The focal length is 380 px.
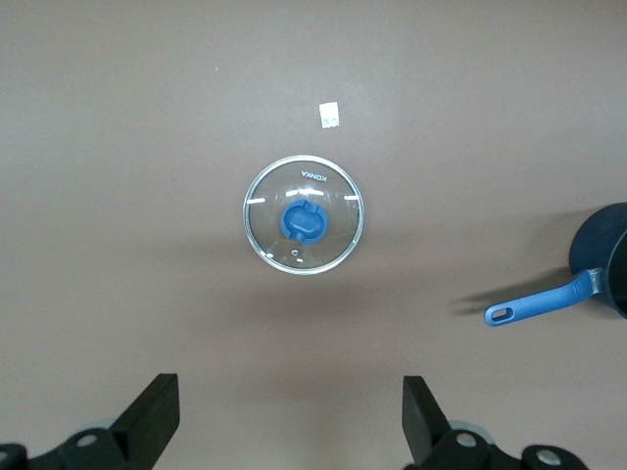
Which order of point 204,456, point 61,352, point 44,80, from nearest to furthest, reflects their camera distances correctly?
point 44,80 → point 61,352 → point 204,456

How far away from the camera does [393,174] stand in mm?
543

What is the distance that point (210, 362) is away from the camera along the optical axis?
1.938 ft

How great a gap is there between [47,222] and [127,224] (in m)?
0.115

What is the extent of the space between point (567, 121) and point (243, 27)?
0.469m

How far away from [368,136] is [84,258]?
0.449 meters

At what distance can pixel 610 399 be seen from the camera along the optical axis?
2.041 ft

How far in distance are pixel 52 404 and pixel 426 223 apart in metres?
0.648

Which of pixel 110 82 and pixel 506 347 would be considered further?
pixel 506 347

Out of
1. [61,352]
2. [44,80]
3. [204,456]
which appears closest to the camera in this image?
[44,80]

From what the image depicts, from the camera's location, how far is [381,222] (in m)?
0.556

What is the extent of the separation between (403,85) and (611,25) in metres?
0.292

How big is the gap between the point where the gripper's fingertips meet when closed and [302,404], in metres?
0.490

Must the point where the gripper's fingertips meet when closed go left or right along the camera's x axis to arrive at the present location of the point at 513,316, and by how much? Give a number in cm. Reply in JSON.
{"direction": "right", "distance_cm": 26.4}

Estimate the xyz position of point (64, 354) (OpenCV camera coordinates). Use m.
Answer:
(-0.390, 0.179, 0.582)

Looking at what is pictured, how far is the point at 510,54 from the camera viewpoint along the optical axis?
516 mm

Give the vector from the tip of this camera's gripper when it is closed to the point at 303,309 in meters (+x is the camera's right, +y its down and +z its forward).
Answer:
(-0.010, 0.045, 0.414)

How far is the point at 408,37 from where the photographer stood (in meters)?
0.508

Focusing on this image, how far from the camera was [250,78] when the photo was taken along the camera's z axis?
51.3 cm

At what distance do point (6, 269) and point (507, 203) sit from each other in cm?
74.4

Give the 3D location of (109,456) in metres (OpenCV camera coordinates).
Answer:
(-0.053, 0.055, 0.096)

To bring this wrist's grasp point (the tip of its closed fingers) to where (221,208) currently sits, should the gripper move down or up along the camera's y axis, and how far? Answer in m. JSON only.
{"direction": "up", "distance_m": 0.107}

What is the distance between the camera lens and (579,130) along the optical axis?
0.538 m

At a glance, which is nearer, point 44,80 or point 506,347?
point 44,80

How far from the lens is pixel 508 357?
0.603 m

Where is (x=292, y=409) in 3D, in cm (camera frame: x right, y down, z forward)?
(-3.9, 27.5, 61.0)
